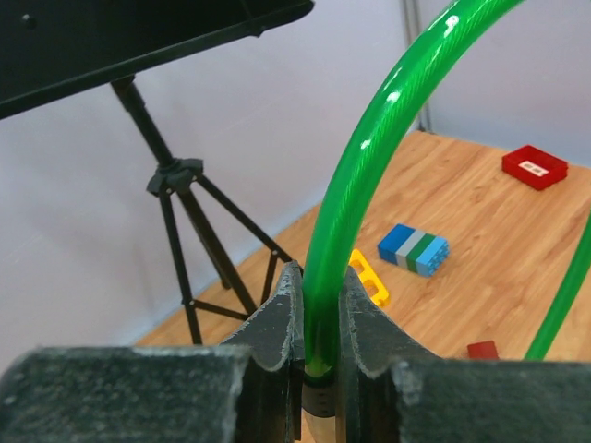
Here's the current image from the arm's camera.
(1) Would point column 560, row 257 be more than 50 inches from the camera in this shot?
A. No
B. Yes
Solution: A
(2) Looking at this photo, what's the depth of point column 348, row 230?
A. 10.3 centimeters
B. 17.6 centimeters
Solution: A
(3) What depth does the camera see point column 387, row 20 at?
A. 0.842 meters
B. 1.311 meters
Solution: A
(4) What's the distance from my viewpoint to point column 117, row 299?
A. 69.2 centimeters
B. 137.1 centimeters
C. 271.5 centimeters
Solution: A
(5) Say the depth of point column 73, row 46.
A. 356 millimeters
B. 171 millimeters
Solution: A
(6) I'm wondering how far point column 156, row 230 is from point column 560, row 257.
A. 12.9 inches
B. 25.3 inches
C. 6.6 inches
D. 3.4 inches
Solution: B
